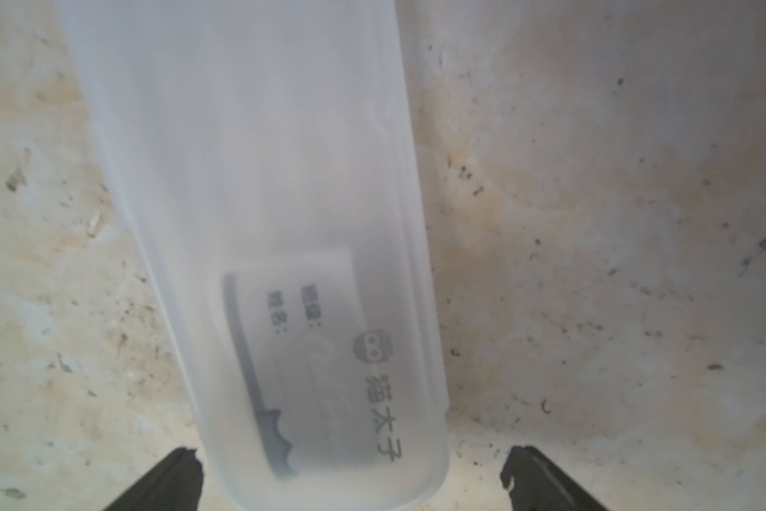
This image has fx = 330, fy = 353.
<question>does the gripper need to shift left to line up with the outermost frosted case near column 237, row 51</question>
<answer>yes</answer>
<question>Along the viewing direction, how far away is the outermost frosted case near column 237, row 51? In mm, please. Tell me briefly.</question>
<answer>It's about 88 mm away.</answer>
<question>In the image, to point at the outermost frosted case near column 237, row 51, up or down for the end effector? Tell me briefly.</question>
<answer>Needs to go up.</answer>
